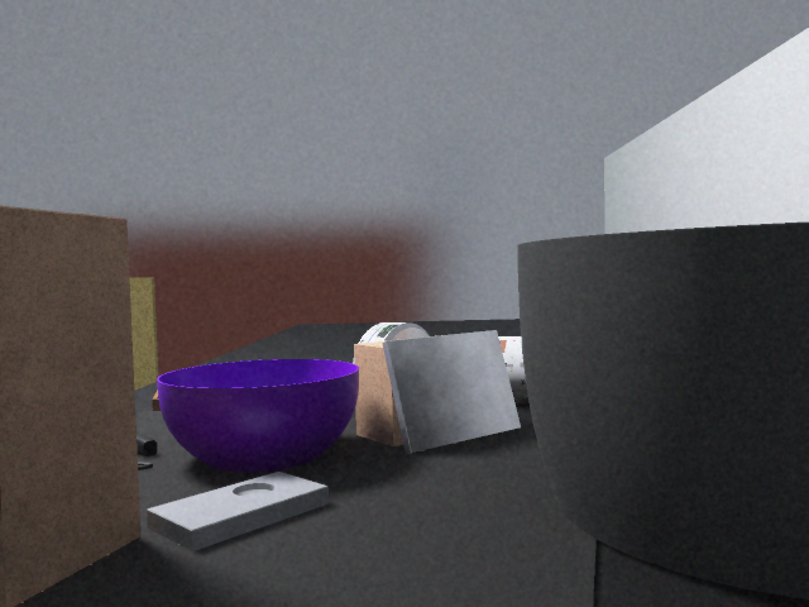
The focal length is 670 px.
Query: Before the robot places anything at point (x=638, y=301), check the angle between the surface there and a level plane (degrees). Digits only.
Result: 89
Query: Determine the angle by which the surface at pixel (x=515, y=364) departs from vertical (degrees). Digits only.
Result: 17
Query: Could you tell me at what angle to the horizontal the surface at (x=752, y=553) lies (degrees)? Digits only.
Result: 72
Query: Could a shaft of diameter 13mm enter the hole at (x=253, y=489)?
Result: yes
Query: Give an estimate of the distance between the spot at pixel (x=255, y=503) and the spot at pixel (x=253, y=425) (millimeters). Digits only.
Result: 71
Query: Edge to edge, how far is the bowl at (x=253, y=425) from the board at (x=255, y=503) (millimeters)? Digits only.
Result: 20
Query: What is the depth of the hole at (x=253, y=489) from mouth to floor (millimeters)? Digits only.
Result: 4
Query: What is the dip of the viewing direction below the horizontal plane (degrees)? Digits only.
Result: 2
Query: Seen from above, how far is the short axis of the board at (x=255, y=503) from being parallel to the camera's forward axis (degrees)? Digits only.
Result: 47
